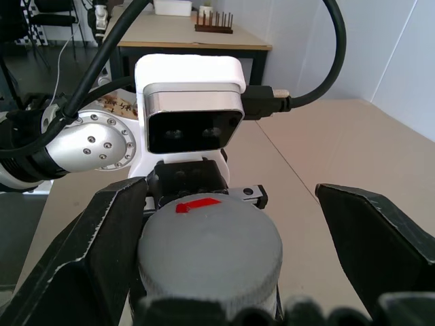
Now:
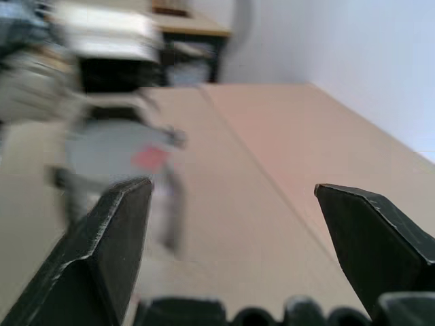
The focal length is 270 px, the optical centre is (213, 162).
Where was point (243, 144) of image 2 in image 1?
[295, 171]
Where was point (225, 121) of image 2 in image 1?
[274, 144]
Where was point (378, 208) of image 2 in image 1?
on the gripper
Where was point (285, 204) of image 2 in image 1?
hidden
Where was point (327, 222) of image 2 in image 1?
on the gripper
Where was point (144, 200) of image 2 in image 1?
on the gripper
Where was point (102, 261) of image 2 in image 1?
on the gripper
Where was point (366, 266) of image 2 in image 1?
on the gripper
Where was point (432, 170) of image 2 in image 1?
out of view
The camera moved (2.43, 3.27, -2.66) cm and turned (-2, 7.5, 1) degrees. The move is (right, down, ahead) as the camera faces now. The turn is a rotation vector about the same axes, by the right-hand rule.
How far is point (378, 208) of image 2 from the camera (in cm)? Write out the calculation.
Match in image 1: it moves with the camera, so can't triangulate
Depth ≈ 7.1 cm
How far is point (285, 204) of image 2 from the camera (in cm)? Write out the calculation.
Match in image 1: hidden, so can't triangulate
Depth ≈ 41.7 cm
